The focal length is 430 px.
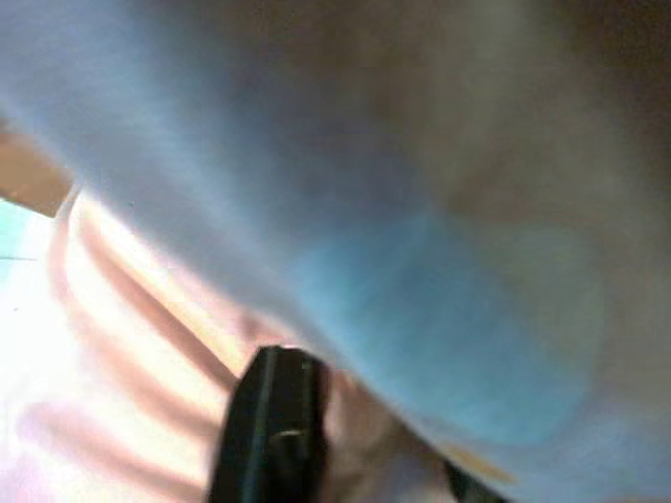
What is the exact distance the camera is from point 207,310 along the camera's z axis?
0.311 feet

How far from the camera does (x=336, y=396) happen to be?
3.15 inches

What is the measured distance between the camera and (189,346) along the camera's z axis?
10.3cm

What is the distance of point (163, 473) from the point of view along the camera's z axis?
100mm

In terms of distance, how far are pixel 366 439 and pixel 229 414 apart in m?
0.026

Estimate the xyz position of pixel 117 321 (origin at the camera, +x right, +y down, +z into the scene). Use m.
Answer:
(-0.056, 0.019, 0.109)

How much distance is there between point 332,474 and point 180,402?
4.4 centimetres

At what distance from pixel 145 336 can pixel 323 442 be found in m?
0.055

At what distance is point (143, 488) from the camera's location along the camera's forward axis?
10.0 centimetres

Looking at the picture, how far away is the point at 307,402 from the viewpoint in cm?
7.3

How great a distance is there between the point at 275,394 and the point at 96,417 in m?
0.063

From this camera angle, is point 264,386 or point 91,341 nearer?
point 264,386

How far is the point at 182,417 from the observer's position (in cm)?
10.1

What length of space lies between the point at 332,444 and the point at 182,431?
42mm

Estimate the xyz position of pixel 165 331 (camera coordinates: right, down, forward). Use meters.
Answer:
(-0.042, 0.021, 0.105)

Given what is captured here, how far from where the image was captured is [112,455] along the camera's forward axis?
0.341 ft

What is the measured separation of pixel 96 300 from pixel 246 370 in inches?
2.20

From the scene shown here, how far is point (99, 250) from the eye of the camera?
111mm

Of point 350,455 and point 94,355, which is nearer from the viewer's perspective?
point 350,455

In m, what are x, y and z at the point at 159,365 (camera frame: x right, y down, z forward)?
(-0.043, 0.029, 0.105)

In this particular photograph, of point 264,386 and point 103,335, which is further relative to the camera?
point 103,335
